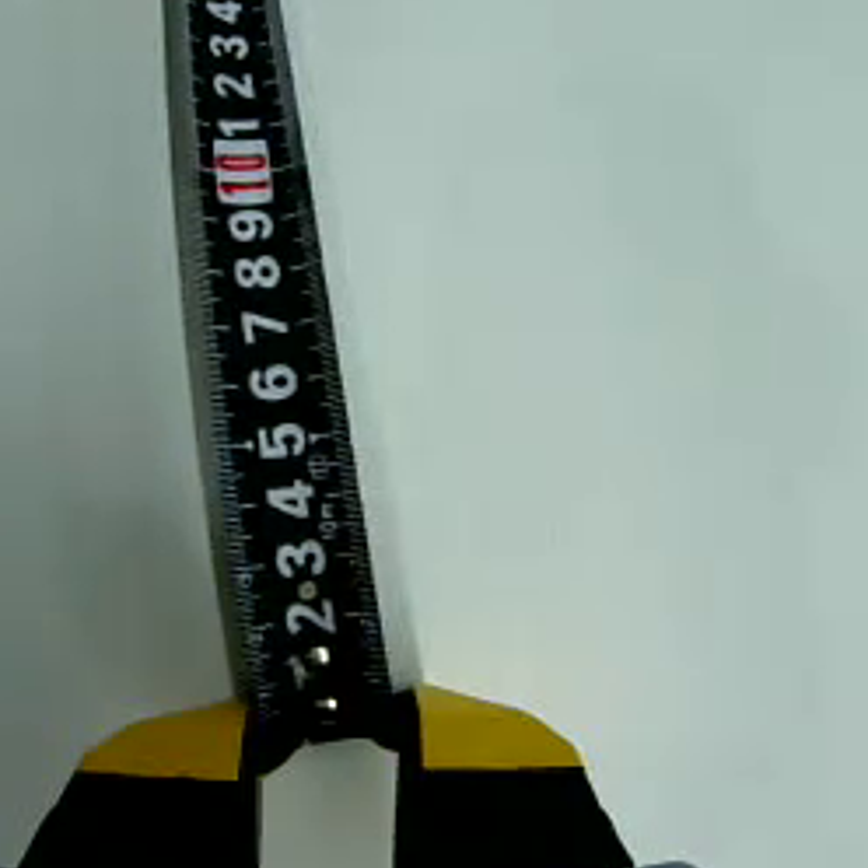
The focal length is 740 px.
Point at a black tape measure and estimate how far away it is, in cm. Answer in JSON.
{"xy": [264, 348], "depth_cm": 12.2}
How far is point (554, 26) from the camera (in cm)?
15.4
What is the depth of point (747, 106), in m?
0.15
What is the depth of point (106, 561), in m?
0.13
